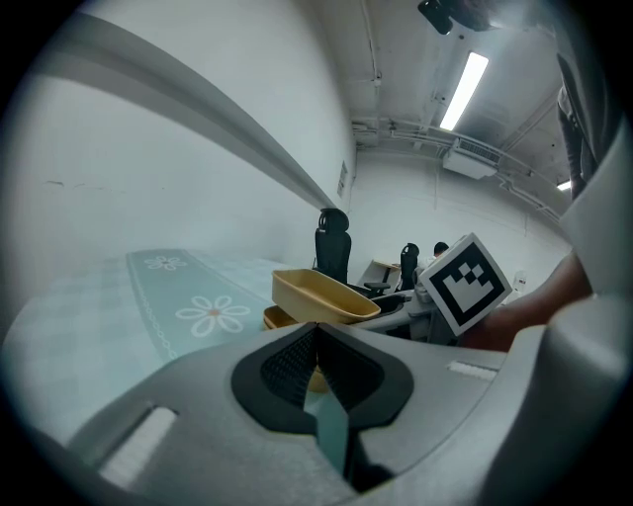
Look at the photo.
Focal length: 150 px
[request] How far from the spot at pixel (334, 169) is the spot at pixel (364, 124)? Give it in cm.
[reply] ~137 centimeters
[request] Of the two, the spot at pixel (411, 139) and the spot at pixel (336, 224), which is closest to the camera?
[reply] Closer: the spot at pixel (336, 224)
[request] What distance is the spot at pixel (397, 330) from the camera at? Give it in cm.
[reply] 13 centimeters, roughly.
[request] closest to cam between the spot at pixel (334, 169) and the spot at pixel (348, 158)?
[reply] The spot at pixel (334, 169), I think.
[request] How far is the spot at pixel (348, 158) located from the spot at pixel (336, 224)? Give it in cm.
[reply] Somewhere around 215 centimeters.
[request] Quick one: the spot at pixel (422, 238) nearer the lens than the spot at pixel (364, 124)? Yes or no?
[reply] No.
